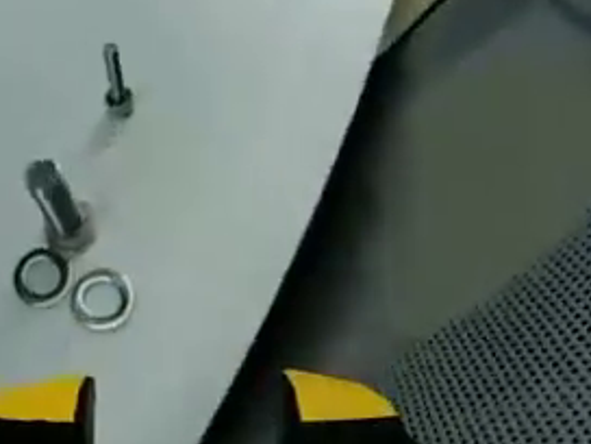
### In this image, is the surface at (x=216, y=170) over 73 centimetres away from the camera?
No

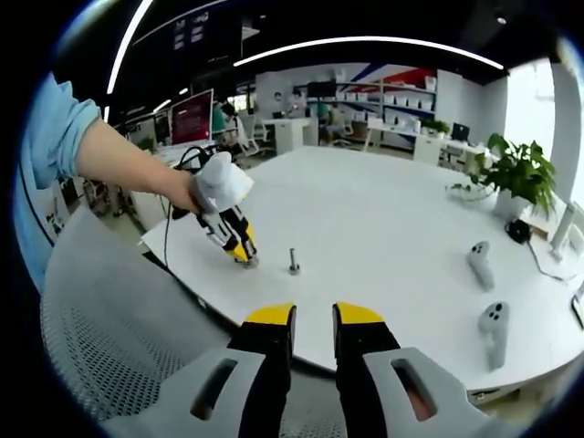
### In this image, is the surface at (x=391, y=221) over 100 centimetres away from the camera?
No

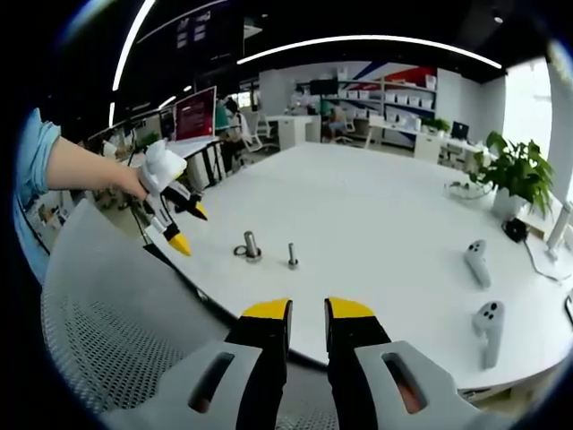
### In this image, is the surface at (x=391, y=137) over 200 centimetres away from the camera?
Yes

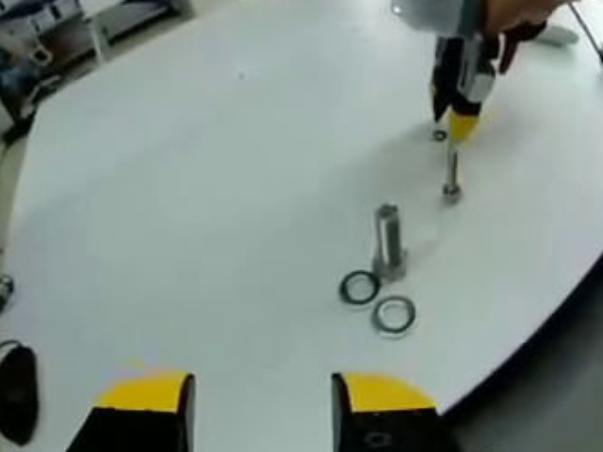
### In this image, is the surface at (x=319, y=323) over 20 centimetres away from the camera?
Yes

